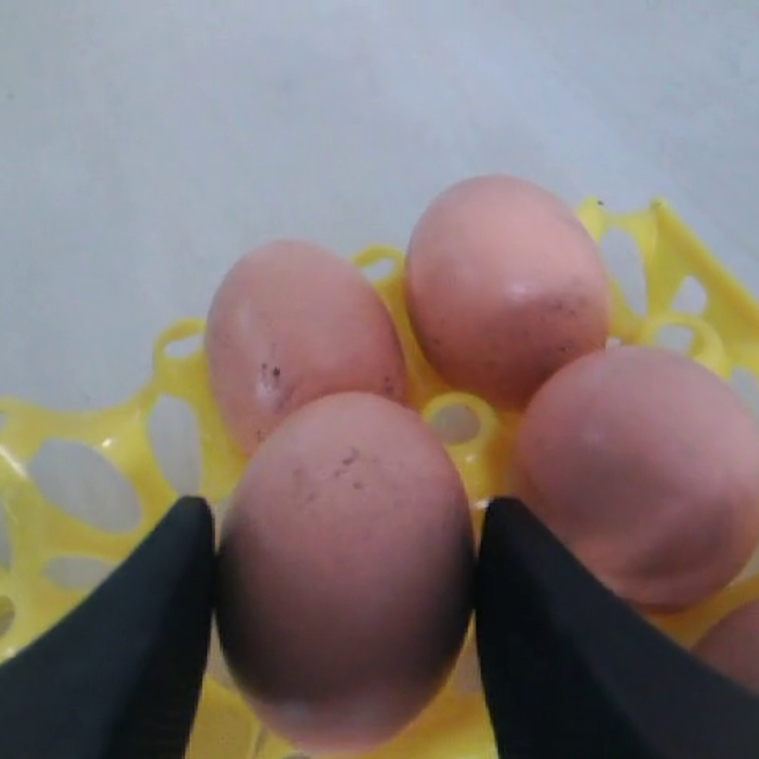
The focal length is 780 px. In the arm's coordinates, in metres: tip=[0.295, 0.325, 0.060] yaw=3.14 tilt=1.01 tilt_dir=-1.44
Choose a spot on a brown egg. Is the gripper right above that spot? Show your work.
Brown egg: at (343, 570)
Where the gripper would land: (351, 554)
Offset right in the picture ≈ 0.003 m
Offset up in the picture ≈ -0.011 m
Picture right, in the arm's axes = (cos(yaw), sin(yaw)) = (cos(3.14), sin(3.14)) = (-1.000, 0.002)
Picture up, in the arm's axes = (-sin(yaw), cos(yaw)) = (-0.002, -1.000)
Move = offset right × picture right + offset up × picture up = 0.003 × (-1.000, 0.002) + (-0.011) × (-0.002, -1.000) = (-0.003, 0.011) m
New position = tip + move = (0.295, 0.325) + (-0.003, 0.011) = (0.292, 0.336) m
Length of the move = √((-0.003)² + 0.011²) = 0.011 m
Lined up (within 0.02 m)? 0.011 < 0.02, so yes
